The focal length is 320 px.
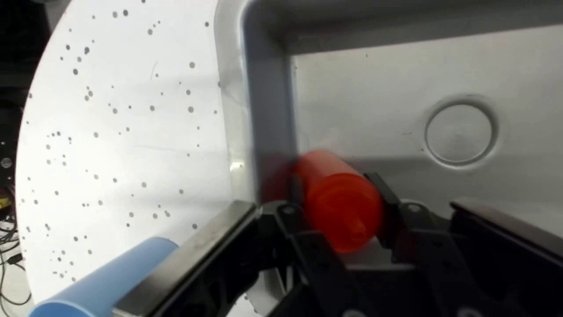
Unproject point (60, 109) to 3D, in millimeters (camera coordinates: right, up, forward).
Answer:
(-126, 28, 184)

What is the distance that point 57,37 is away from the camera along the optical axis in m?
0.18

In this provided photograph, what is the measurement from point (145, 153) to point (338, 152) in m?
0.12

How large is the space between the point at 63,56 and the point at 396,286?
198 mm

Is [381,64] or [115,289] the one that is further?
[381,64]

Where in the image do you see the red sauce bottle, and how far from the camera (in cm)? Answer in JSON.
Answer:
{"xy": [345, 211], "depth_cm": 13.6}

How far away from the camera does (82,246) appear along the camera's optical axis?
19.6 centimetres

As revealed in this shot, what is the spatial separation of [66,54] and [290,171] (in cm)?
14.3

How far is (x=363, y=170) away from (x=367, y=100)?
4.5 cm

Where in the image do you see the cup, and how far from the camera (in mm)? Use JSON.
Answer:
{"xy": [106, 278], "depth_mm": 138}

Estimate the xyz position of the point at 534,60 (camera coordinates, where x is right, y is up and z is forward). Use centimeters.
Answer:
(14.0, 5.4, 17.9)

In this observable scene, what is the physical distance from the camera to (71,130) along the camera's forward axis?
0.18m

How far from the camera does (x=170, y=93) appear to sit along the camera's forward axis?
16.4cm

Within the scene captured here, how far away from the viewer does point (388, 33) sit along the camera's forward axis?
7.59 inches

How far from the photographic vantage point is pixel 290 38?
0.665 ft

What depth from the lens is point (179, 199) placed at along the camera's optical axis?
0.569ft

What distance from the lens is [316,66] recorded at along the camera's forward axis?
0.21 metres

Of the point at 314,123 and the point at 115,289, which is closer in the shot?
the point at 115,289

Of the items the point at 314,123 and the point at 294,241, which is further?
the point at 314,123
